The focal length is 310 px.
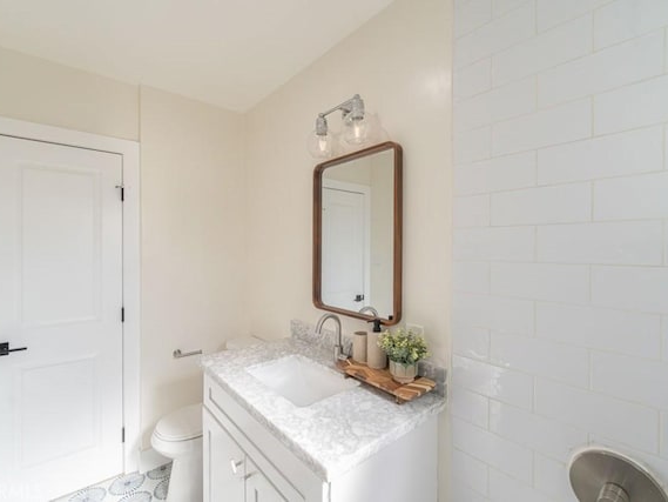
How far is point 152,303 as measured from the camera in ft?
6.35

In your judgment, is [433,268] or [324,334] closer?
[433,268]

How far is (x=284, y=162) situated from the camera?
1.90m

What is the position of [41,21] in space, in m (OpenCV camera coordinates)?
(-1.33, -1.04, 1.37)

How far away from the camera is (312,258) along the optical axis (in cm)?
165

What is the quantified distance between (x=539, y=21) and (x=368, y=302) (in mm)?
1074

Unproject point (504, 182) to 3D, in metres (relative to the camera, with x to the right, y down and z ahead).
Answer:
(0.52, -0.21, 0.98)

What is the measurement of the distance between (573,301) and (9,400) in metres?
2.48

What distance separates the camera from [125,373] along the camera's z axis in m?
1.86

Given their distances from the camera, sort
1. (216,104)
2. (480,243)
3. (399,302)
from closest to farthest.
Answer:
(480,243) → (399,302) → (216,104)

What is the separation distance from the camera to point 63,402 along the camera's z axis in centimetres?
169

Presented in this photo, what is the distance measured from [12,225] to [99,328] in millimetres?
690

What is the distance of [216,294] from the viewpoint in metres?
2.20

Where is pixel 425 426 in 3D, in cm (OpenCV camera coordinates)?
(31, 59, 107)

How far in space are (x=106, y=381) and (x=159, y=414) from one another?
0.40m

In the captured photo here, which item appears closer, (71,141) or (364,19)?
(364,19)

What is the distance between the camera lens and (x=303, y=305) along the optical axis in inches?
69.2

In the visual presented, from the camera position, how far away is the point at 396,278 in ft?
4.08

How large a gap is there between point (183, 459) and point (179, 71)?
2.13 metres

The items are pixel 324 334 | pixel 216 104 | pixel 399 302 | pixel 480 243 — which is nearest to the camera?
pixel 480 243

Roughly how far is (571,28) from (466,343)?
0.94 meters

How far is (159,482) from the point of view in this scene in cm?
184

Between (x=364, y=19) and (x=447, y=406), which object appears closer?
(x=447, y=406)
